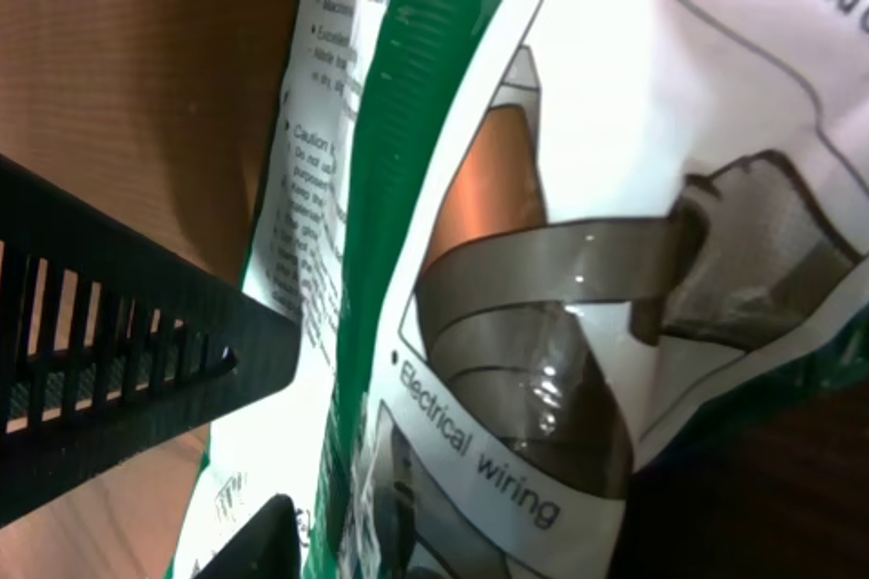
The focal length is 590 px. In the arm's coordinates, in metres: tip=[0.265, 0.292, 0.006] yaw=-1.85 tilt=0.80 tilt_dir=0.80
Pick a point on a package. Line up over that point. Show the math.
Package: pixel (623, 224)
Going straight down, the gripper lands at: (466, 509)
Gap right in the picture ≈ 0.036 m
Gap up in the picture ≈ 0.048 m
Picture right, in the arm's axes = (cos(yaw), sin(yaw)) = (cos(-1.85), sin(-1.85)) = (-0.276, -0.961)
Picture up, in the arm's axes = (-sin(yaw), cos(yaw)) = (0.961, -0.276)
Move = gap right × picture right + gap up × picture up = 0.036 × (-0.276, -0.961) + 0.048 × (0.961, -0.276) = (0.036, -0.048) m
Goal = tip + move = (0.265, 0.292) + (0.036, -0.048) = (0.301, 0.244) m
Distance to move = √(0.036² + (-0.048)²) = 0.060 m
Lined up before the move (within 0.02 m)? 0.060 ≥ 0.02, so no
